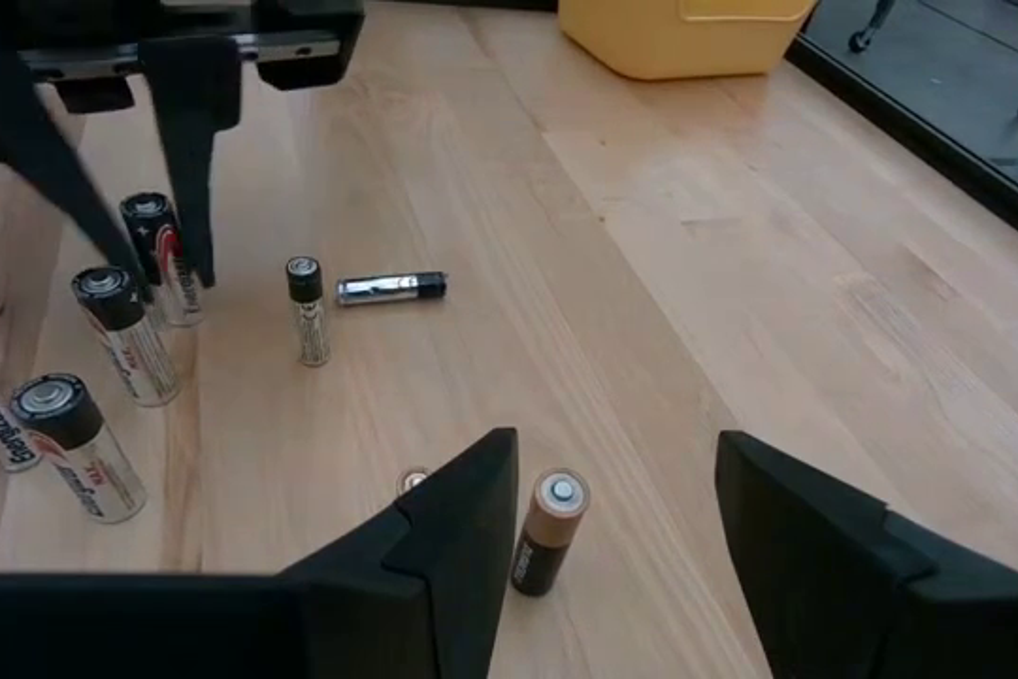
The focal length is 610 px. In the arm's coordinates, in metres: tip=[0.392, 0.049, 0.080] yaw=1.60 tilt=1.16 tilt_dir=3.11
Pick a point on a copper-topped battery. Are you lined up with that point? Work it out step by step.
Copper-topped battery: at (545, 532)
Going straight down, the gripper lands at: (560, 638)
Gap right in the image ≈ -0.009 m
Gap up in the image ≈ 0.011 m
Image right, in the arm's axes = (cos(yaw), sin(yaw)) = (cos(1.60), sin(1.60)) = (-0.029, 1.000)
Image up, in the arm's axes = (-sin(yaw), cos(yaw)) = (-1.000, -0.029)
Move = gap right × image right + gap up × image up = -0.009 × (-0.029, 1.000) + 0.011 × (-1.000, -0.029) = (-0.011, -0.009) m
New position = tip + move = (0.392, 0.049) + (-0.011, -0.009) = (0.381, 0.040) m
Distance to move = √((-0.011)² + (-0.009)²) = 0.014 m
Lined up (within 0.02 m)? 0.014 < 0.02, so yes
